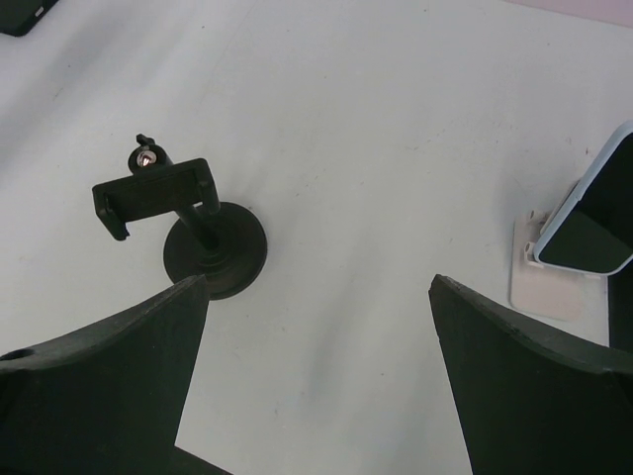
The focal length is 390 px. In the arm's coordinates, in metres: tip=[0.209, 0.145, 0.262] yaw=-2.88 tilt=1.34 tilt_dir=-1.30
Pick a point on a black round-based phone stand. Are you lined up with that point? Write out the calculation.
Black round-based phone stand: at (203, 243)
Going straight down, the gripper lands at: (336, 369)
Gap right in the picture ≈ -0.132 m
Gap up in the picture ≈ 0.120 m
Picture right, in the arm's axes = (cos(yaw), sin(yaw)) = (cos(-2.88), sin(-2.88)) = (-0.966, -0.259)
Picture up, in the arm's axes = (-sin(yaw), cos(yaw)) = (0.259, -0.966)
Move = gap right × picture right + gap up × picture up = -0.132 × (-0.966, -0.259) + 0.120 × (0.259, -0.966) = (0.159, -0.082) m
Goal = tip + move = (0.209, 0.145) + (0.159, -0.082) = (0.368, 0.063) m
Length of the move = √(0.159² + (-0.082)²) = 0.179 m
Lined up (within 0.02 m)? 0.179 ≥ 0.02, so no
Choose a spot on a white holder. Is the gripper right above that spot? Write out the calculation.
White holder: at (544, 288)
Going straight down, the gripper lands at: (336, 369)
Gap right in the picture ≈ 0.216 m
Gap up in the picture ≈ 0.076 m
Picture right, in the arm's axes = (cos(yaw), sin(yaw)) = (cos(-2.88), sin(-2.88)) = (-0.966, -0.259)
Picture up, in the arm's axes = (-sin(yaw), cos(yaw)) = (0.259, -0.966)
Move = gap right × picture right + gap up × picture up = 0.216 × (-0.966, -0.259) + 0.076 × (0.259, -0.966) = (-0.189, -0.129) m
Goal = tip + move = (0.209, 0.145) + (-0.189, -0.129) = (0.020, 0.016) m
Length of the move = √((-0.189)² + (-0.129)²) = 0.229 m
Lined up (within 0.02 m)? 0.229 ≥ 0.02, so no
